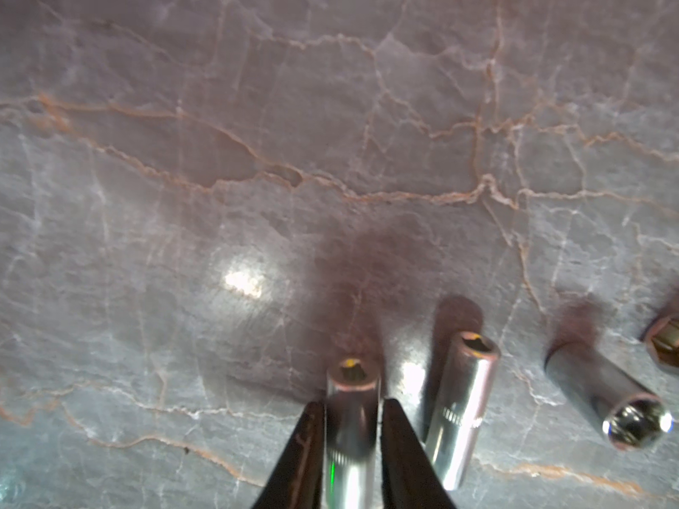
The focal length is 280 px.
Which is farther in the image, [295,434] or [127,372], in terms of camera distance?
[127,372]

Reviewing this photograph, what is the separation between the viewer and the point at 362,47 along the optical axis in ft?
0.248

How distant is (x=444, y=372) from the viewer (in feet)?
0.304

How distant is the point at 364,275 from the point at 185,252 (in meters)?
0.056

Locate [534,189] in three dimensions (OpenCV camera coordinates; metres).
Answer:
(0.058, -0.018, 0.082)

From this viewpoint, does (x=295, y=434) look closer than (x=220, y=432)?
Yes

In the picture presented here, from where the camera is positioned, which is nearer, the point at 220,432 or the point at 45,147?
the point at 45,147

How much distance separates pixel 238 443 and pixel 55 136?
0.358 ft

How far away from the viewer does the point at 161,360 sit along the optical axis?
10.2 cm

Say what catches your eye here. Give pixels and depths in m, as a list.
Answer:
- chrome socket (351, 423): 0.086 m

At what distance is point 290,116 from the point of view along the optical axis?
0.081m

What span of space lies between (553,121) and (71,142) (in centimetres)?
13.7

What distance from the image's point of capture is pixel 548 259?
0.088 meters

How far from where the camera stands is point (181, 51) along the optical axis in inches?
3.06

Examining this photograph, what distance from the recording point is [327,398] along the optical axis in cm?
9.0

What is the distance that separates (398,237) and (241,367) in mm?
68

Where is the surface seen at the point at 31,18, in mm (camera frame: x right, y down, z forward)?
(-79, -57, 77)

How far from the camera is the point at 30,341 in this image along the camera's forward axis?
0.333 feet
